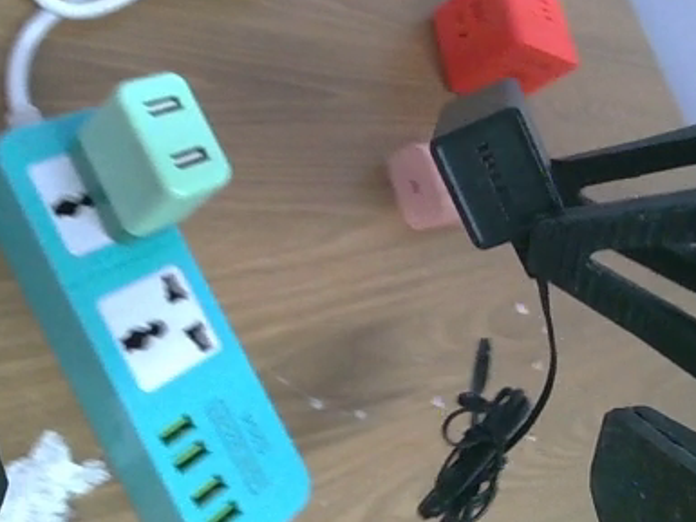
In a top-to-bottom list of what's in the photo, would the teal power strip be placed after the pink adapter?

yes

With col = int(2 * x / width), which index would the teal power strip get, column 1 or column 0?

column 0

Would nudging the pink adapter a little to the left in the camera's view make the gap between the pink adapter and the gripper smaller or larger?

smaller

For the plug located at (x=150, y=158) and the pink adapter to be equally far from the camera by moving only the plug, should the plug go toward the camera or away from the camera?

away from the camera

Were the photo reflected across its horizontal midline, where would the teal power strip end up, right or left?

left

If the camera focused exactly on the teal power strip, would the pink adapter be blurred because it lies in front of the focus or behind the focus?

behind the focus

